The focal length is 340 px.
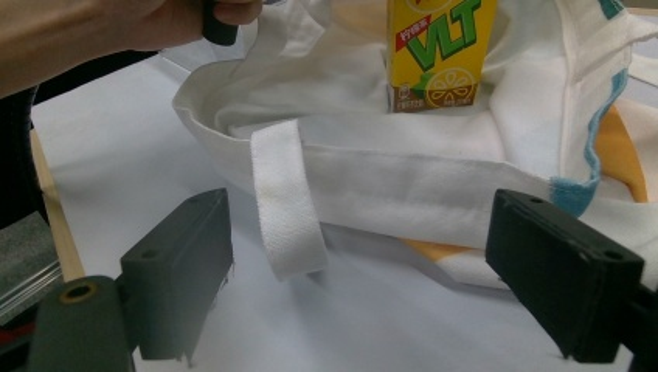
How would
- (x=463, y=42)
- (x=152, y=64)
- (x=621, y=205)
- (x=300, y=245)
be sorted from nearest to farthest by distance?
(x=300, y=245) < (x=621, y=205) < (x=463, y=42) < (x=152, y=64)

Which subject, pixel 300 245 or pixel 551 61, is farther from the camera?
pixel 551 61

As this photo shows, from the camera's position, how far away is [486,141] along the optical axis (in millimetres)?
200

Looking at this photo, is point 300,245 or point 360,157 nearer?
point 300,245

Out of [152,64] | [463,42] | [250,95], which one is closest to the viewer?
[463,42]

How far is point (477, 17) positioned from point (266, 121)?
155mm

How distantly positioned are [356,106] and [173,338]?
0.762ft

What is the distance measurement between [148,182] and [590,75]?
1.038 ft

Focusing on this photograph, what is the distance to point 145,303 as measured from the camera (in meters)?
0.068

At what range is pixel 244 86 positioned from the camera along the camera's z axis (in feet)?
0.888

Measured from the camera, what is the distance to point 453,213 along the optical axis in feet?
0.504

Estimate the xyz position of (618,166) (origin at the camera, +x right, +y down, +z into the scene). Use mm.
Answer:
(149, -10, 171)

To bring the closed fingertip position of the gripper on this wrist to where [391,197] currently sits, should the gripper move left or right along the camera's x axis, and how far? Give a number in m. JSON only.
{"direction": "right", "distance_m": 0.022}

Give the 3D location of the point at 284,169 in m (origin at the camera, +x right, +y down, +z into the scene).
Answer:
(-0.017, -0.007, 0.132)

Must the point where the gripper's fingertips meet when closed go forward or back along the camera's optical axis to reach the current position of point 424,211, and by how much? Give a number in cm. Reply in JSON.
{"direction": "forward", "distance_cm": 4.5}

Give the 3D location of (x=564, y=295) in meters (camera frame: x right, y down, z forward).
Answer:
(0.047, 0.022, 0.067)

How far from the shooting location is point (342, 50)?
0.324m

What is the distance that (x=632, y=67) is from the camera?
258 mm

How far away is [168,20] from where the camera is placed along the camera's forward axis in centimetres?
21.5

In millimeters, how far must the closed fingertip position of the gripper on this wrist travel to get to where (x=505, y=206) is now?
45

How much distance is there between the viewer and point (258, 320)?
0.175 m

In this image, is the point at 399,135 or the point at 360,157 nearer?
the point at 360,157

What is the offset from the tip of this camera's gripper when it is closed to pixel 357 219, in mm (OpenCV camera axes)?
(6, 8, 59)

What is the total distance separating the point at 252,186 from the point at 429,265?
106 millimetres

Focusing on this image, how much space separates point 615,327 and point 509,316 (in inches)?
3.95

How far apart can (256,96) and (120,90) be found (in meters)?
0.278

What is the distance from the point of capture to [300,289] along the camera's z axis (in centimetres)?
18.3
